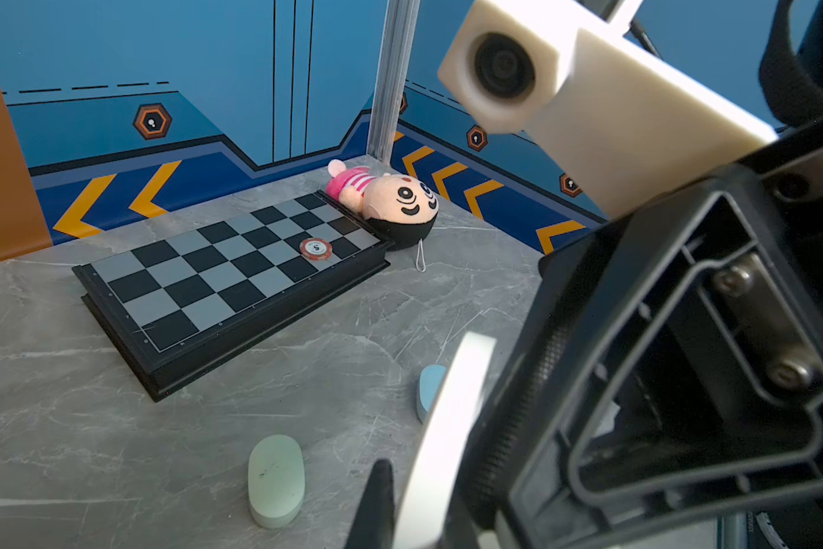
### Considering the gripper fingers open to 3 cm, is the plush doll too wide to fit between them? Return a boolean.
true

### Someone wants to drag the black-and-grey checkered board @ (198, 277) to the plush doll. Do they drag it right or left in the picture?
right

